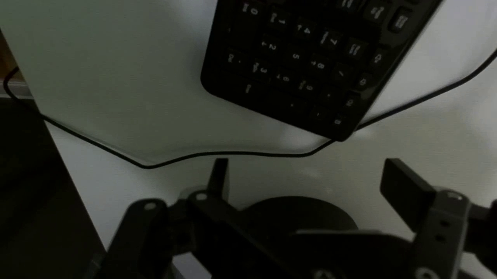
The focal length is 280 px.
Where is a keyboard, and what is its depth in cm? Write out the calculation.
Pixel: (304, 55)
Edges: (202, 70), (394, 70)
Span in the image = 394 − 202 = 192 px
Actual span ≈ 14.6 cm
Distance = focal length × actual span ÷ span in the image = 280 × 14.6 ÷ 192 = 21.3 cm
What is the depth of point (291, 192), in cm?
32.8
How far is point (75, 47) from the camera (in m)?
0.238
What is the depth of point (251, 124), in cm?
27.3
